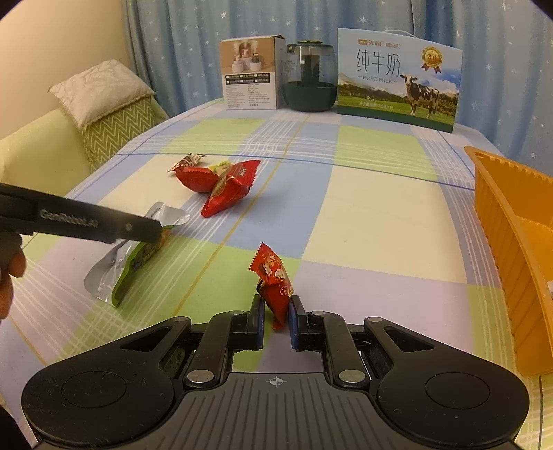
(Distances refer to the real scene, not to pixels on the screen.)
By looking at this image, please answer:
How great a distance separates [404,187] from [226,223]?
0.21m

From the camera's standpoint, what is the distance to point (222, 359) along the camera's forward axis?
64 mm

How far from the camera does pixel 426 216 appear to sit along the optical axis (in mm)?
243

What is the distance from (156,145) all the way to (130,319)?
381 millimetres

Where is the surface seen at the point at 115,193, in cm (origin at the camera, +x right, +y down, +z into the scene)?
(-23.1, -6.6, 31.8)

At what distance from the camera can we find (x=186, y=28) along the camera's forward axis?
880 millimetres

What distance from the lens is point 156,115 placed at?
115.6 cm

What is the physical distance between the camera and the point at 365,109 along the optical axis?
0.49 meters

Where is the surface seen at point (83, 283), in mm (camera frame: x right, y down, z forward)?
(-186, 42, 197)

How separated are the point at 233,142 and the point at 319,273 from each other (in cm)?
29.8

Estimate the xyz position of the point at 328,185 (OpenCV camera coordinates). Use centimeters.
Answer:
(6.1, -6.3, 29.2)

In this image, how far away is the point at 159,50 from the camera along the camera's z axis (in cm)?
101.6

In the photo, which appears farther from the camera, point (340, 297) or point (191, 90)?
point (191, 90)

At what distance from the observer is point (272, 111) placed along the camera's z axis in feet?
1.78

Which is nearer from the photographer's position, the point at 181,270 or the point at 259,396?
the point at 259,396

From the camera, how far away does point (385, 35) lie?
370mm

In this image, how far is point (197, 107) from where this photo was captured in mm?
647

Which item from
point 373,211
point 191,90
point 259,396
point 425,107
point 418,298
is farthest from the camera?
point 191,90

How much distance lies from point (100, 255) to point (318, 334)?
24.1 cm

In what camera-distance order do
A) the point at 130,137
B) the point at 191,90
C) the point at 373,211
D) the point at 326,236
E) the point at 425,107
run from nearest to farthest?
the point at 326,236
the point at 373,211
the point at 425,107
the point at 130,137
the point at 191,90

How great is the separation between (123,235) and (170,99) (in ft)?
4.67

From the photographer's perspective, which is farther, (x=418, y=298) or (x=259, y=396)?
(x=418, y=298)

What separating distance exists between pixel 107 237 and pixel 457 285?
0.845 feet
